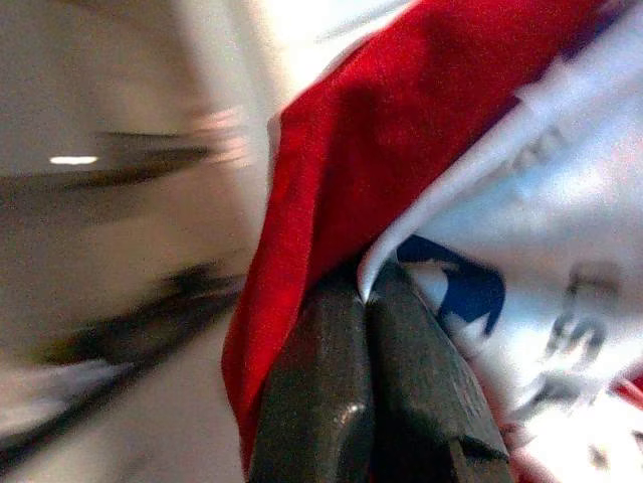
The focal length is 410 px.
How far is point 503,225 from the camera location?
8.0 cm

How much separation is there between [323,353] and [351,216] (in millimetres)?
26

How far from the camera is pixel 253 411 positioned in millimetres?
70

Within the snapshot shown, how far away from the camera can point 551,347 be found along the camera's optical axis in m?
0.085

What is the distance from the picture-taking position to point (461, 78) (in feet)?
0.212

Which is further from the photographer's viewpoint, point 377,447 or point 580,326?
point 580,326

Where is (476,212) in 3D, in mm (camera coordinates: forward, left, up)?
(81, -30, 6)

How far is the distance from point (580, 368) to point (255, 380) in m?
0.068

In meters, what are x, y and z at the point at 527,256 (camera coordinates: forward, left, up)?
(0.081, -0.041, -0.003)

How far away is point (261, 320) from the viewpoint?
0.246ft

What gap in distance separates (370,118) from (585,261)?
52mm

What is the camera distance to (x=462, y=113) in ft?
0.216

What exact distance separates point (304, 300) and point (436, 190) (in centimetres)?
3.1

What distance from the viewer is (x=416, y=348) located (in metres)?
0.063

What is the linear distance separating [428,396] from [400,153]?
3.9 centimetres

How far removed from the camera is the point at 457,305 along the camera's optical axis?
0.279ft

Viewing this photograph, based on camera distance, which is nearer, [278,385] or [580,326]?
[278,385]

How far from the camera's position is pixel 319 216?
0.251 feet

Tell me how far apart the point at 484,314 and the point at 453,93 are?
45 millimetres

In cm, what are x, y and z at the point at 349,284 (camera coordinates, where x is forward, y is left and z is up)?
(7.5, -0.5, -0.8)

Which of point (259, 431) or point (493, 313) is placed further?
point (493, 313)
